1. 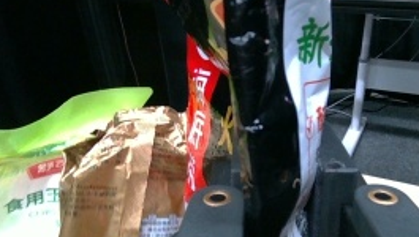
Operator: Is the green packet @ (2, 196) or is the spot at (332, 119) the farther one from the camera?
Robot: Comparing the spot at (332, 119) and the green packet @ (2, 196), the more distant object is the spot at (332, 119).
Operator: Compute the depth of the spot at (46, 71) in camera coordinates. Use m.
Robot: Looking through the camera, the spot at (46, 71) is about 1.44 m away.
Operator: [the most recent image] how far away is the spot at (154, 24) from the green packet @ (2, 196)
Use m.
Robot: The green packet @ (2, 196) and the spot at (154, 24) sit about 1.31 m from each other.
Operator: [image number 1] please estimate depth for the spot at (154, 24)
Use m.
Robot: As far as I can tell, the spot at (154, 24) is 1.46 m from the camera.
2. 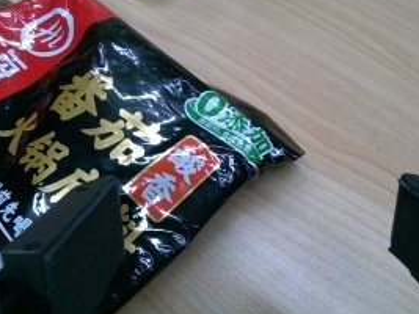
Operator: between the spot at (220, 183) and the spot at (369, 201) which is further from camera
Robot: Of the pair the spot at (220, 183) and the spot at (369, 201), the one farther out is the spot at (369, 201).
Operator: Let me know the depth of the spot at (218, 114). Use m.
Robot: Relative to the camera, the spot at (218, 114) sits at a depth of 0.14 m.
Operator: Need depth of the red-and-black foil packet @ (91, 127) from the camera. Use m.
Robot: The z-distance from the camera to the red-and-black foil packet @ (91, 127) is 0.13 m.
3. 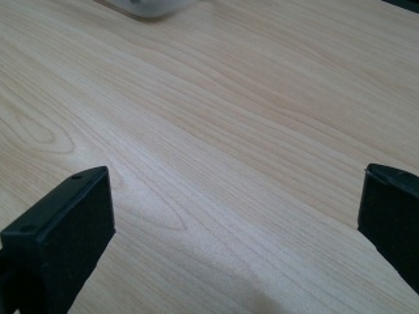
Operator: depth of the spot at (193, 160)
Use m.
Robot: The z-distance from the camera to the spot at (193, 160) is 0.17 m.
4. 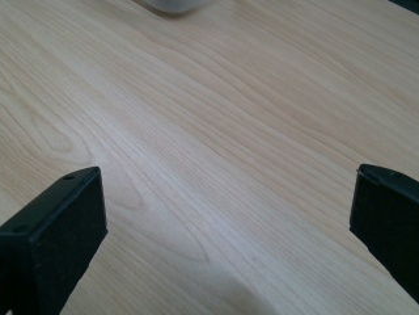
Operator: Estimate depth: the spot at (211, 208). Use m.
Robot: The depth at the spot at (211, 208) is 0.15 m.
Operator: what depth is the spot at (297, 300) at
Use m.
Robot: The range from the camera to the spot at (297, 300) is 0.13 m.
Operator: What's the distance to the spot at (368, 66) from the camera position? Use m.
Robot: The spot at (368, 66) lies at roughly 0.28 m from the camera.
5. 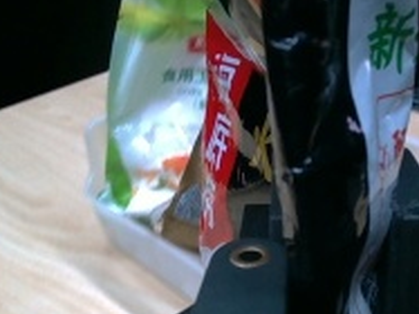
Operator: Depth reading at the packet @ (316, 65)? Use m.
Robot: From the lens, the packet @ (316, 65) is about 0.06 m away.
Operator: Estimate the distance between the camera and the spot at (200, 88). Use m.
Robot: The z-distance from the camera to the spot at (200, 88) is 0.36 m.
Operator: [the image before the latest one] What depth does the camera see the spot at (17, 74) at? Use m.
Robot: The z-distance from the camera to the spot at (17, 74) is 0.17 m.
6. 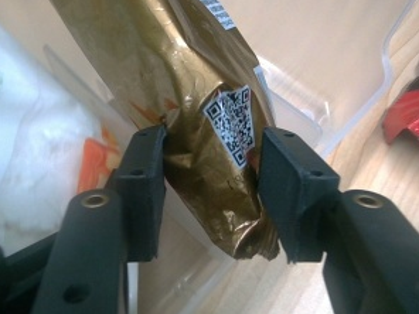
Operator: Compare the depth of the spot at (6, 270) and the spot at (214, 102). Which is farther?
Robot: Out of the spot at (6, 270) and the spot at (214, 102), the one further from the camera is the spot at (214, 102).
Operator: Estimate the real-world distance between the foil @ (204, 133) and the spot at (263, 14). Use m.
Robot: Going straight from the foil @ (204, 133) to the spot at (263, 14) covers 0.21 m.
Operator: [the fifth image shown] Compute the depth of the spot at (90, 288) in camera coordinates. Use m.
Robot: Relative to the camera, the spot at (90, 288) sits at a depth of 0.36 m.
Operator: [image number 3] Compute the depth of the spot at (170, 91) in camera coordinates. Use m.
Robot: The spot at (170, 91) lies at roughly 0.21 m from the camera.
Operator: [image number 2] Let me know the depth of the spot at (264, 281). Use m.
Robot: The z-distance from the camera to the spot at (264, 281) is 0.13 m.
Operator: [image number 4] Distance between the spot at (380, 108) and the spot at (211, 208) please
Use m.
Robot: The spot at (380, 108) and the spot at (211, 208) are 0.18 m apart.
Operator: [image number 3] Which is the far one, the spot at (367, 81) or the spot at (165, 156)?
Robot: Looking at the spot at (367, 81) and the spot at (165, 156), the one further back is the spot at (367, 81).
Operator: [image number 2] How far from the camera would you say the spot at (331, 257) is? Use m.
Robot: The spot at (331, 257) is at a depth of 0.14 m.
